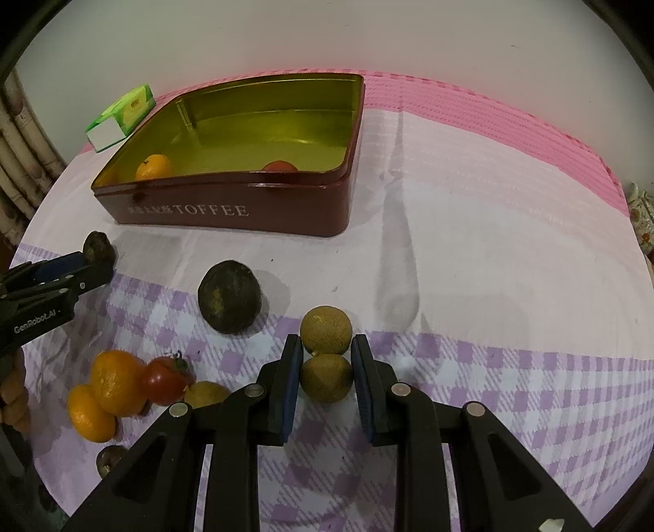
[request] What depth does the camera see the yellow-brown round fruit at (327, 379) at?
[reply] 0.104 meters.
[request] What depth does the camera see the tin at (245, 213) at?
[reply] 0.151 meters.
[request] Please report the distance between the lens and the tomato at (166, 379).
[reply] 0.103 meters.
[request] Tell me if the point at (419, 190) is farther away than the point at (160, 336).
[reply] Yes.
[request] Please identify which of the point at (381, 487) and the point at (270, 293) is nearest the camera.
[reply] The point at (381, 487).
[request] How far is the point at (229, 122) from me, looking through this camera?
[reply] 0.246 meters.
